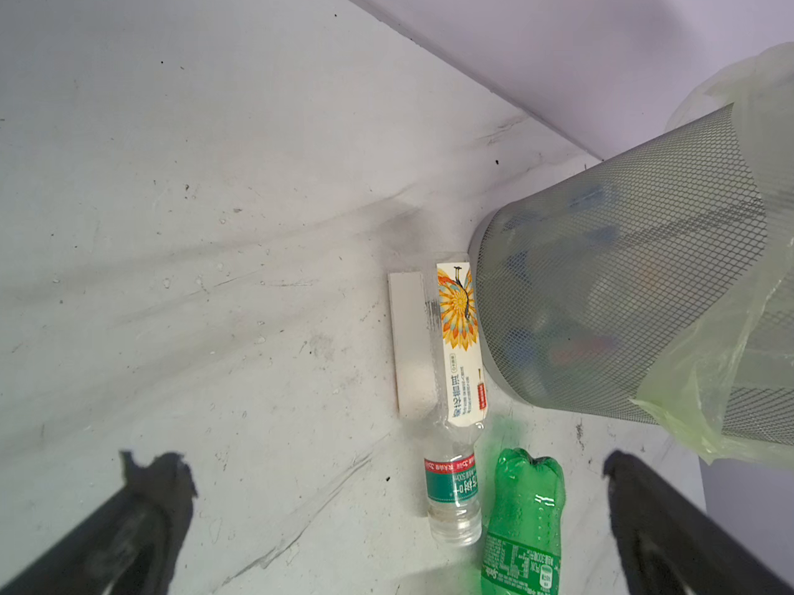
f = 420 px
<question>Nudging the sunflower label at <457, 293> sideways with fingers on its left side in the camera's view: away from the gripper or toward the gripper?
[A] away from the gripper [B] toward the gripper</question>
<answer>[A]</answer>
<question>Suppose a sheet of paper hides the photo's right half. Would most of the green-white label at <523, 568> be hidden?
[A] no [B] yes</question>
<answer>[B]</answer>
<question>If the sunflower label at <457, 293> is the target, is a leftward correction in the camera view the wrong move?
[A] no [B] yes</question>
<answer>[B]</answer>
